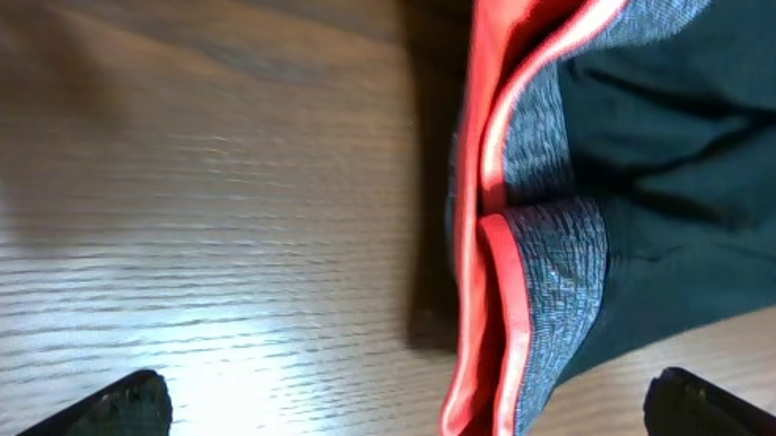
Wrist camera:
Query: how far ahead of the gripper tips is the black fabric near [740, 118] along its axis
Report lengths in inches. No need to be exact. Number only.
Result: 6
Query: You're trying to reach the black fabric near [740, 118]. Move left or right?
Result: right
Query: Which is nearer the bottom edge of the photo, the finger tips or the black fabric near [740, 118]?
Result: the finger tips
